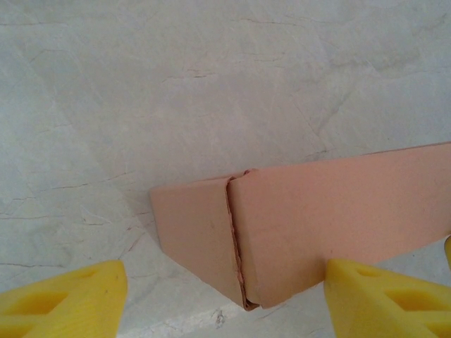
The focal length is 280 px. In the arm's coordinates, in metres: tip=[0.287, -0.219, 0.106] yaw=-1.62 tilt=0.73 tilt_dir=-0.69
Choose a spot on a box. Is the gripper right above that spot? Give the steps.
Box: pixel (257, 232)
Spot straight below the gripper: (223, 274)
Gap right in the image ~ 0.003 m
Gap up in the image ~ 0.015 m
Image right, in the arm's axes = (cos(yaw), sin(yaw)) = (cos(-1.62), sin(-1.62)) = (-0.049, -0.999)
Image up, in the arm's axes = (-sin(yaw), cos(yaw)) = (0.999, -0.049)
Move = gap right * image right + gap up * image up = 0.003 * (-0.049, -0.999) + 0.015 * (0.999, -0.049) = (0.015, -0.004) m
New position = tip + move = (0.287, -0.219) + (0.015, -0.004) = (0.302, -0.223) m
Length of the move = sqrt(0.015**2 + (-0.004)**2) = 0.016 m
Lined up (within 0.02 m)? 0.016 < 0.02, so yes
